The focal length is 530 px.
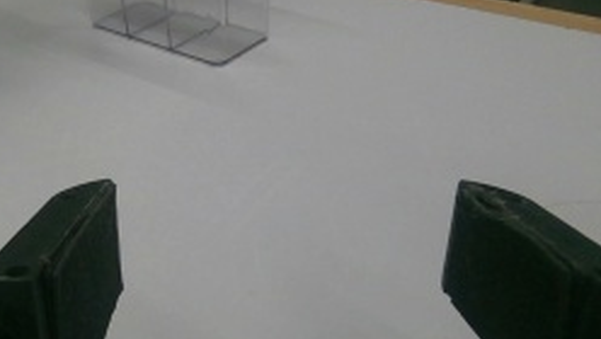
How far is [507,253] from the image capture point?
9.0cm

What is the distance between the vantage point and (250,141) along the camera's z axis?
0.273 metres

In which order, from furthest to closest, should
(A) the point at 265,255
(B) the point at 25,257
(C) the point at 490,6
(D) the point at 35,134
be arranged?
(C) the point at 490,6
(D) the point at 35,134
(A) the point at 265,255
(B) the point at 25,257

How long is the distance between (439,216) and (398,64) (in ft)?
0.472

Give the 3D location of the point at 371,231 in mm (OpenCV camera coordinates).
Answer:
(29, 26, 223)

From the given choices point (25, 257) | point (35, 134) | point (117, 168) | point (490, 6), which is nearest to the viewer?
point (25, 257)

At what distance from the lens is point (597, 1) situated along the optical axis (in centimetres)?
157.1

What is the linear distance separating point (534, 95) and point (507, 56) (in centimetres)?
4.9

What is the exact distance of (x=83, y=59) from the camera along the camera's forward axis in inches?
13.46

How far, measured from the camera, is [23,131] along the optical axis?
0.271 meters

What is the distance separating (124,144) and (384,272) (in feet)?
0.482

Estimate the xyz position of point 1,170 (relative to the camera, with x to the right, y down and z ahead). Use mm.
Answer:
(-147, 0, 244)

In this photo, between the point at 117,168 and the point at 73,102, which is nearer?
the point at 117,168

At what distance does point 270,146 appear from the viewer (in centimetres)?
27.0

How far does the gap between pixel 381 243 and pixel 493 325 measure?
0.408 feet

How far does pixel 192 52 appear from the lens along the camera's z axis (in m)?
0.341

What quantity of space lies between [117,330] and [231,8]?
22.5 cm

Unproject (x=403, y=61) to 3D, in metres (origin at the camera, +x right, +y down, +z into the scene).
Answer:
(0.064, -0.068, 0.350)

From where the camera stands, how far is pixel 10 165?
24.8 cm

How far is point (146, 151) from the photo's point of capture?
26.3 centimetres

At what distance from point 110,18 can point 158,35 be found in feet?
0.155

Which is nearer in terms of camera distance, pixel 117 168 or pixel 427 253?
pixel 427 253

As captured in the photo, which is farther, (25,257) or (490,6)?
(490,6)
